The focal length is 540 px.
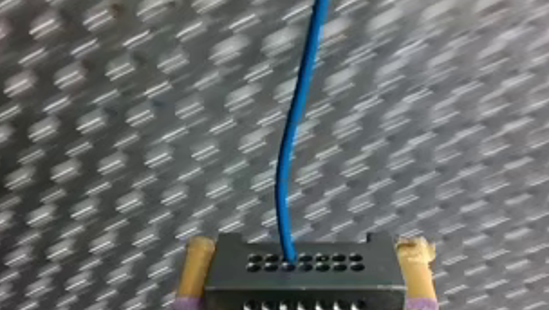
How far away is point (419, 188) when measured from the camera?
0.777 feet

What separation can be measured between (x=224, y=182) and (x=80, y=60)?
0.242 feet

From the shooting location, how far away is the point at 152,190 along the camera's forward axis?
0.771ft

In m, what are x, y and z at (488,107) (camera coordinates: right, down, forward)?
(0.087, -0.019, 0.218)

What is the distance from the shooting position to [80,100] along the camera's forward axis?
0.705ft

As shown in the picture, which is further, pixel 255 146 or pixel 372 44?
pixel 255 146

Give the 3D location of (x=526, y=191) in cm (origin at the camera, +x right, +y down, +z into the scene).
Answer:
(11.3, 1.7, 23.9)

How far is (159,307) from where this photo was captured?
26.8cm

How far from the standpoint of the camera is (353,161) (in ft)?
0.753

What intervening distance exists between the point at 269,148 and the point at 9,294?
0.480ft

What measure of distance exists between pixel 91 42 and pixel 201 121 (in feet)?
0.161

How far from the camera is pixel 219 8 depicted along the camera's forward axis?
199 millimetres

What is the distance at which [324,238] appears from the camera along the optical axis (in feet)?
0.815

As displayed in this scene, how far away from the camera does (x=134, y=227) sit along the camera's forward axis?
24.5cm

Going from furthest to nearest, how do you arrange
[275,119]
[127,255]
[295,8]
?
[127,255] → [275,119] → [295,8]

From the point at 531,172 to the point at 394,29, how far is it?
0.302 ft

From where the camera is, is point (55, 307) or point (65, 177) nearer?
point (65, 177)
